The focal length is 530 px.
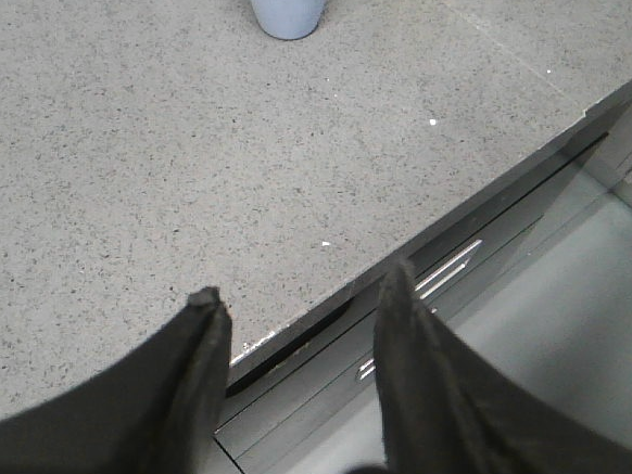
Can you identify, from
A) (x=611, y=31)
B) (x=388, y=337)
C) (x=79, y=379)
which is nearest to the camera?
(x=388, y=337)

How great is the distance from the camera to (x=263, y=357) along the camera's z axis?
1.153 feet

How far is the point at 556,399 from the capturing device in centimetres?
118.5

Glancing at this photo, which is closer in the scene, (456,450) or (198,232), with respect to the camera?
(456,450)

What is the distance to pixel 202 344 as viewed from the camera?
99 mm

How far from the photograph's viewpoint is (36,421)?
69 millimetres

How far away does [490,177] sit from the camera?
392 millimetres

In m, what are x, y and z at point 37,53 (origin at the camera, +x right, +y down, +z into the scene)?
(-0.233, -0.153, 0.439)

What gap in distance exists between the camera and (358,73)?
1.437ft

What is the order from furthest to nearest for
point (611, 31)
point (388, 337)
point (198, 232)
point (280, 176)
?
point (611, 31), point (280, 176), point (198, 232), point (388, 337)

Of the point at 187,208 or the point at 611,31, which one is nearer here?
the point at 187,208

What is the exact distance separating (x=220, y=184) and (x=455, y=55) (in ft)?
0.76

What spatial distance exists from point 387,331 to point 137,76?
38.1 cm

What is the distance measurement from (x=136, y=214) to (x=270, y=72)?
0.536 feet

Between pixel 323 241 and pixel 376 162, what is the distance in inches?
3.08

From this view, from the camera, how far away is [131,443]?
0.220ft

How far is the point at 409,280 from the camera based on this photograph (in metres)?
0.12

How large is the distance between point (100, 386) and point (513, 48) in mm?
467

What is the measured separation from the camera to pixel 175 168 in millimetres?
389

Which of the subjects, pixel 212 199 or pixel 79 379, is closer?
pixel 79 379

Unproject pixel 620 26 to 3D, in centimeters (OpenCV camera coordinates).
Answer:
(27.3, -18.9, 47.3)

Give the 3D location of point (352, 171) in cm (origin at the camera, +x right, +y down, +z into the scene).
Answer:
(2.7, -4.8, 39.1)

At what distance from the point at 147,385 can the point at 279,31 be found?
415 mm
